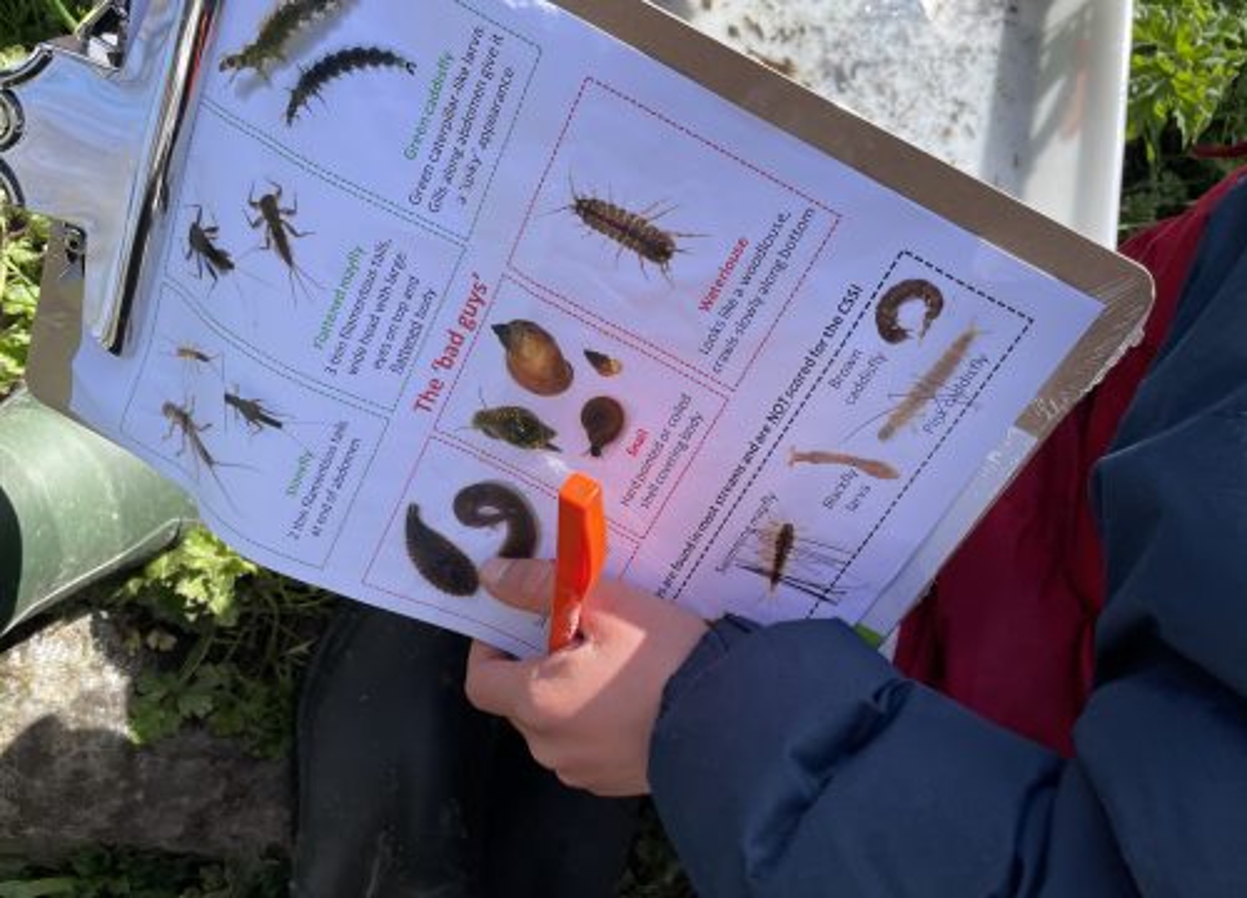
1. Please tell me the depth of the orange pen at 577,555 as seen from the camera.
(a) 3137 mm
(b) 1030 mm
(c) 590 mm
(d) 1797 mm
c
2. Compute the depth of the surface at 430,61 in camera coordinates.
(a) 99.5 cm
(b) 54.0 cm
b
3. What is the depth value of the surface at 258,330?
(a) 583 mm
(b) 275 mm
a
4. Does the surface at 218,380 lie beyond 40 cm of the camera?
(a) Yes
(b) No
a
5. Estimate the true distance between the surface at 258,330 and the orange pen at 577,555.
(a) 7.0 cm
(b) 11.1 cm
b
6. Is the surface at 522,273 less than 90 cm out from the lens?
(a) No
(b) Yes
b
